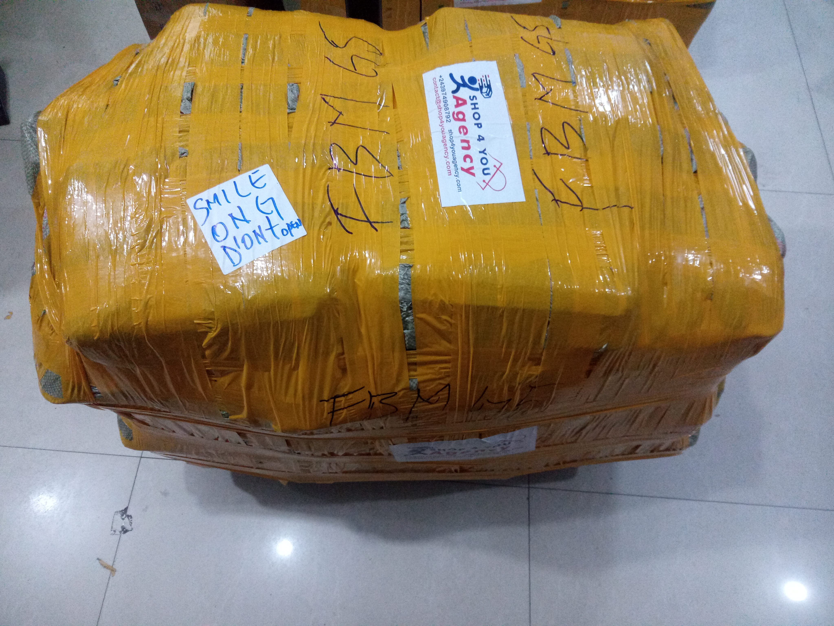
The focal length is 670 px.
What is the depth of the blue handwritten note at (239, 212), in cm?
78.4
